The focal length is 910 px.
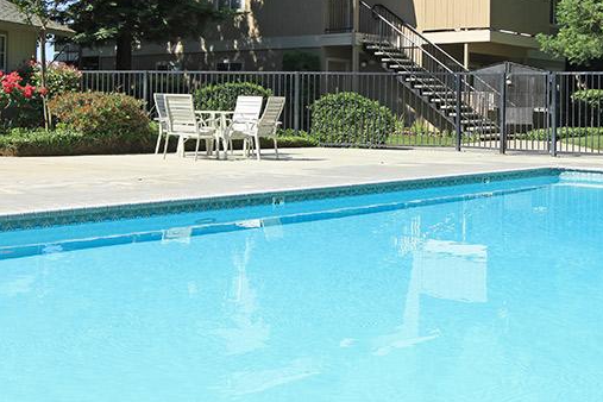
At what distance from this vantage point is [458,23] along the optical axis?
77.9 ft

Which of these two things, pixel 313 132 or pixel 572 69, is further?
pixel 572 69

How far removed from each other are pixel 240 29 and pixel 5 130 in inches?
448

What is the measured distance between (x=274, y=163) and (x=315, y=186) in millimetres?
4006

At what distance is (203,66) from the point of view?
27585 millimetres

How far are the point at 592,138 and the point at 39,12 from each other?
11945 millimetres

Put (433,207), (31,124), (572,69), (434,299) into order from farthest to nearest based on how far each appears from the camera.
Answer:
(572,69) → (31,124) → (433,207) → (434,299)

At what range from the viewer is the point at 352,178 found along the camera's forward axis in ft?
37.7

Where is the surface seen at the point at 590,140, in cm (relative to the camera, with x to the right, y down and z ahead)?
(633, -131, 1965)

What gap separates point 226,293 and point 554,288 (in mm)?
2251

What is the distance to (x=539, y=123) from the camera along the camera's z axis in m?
24.8

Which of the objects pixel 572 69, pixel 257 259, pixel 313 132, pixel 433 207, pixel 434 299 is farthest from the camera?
pixel 572 69

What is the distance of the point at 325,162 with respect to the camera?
15.0 meters

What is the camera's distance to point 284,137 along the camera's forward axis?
19786 millimetres

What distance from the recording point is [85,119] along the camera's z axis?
658 inches

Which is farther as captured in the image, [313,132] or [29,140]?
[313,132]

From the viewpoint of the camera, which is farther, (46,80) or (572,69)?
(572,69)

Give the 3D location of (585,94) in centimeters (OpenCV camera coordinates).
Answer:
(637, -238, 2004)

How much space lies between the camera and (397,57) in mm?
23855

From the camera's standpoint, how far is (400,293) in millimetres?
6067

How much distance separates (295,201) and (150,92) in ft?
41.6

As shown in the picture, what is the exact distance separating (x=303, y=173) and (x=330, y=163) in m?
2.27

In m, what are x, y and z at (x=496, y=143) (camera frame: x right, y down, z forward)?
(4.54, -1.35, 20.97)
